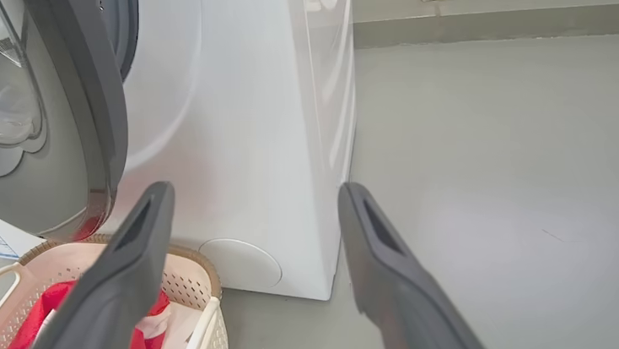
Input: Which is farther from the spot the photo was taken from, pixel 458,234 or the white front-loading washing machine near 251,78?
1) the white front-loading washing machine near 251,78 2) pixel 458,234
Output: 2
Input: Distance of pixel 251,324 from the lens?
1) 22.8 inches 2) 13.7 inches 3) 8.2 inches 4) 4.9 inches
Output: 1
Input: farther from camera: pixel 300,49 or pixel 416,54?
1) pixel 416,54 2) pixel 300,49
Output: 1
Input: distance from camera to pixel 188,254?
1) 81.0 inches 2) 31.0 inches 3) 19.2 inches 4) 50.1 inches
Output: 3
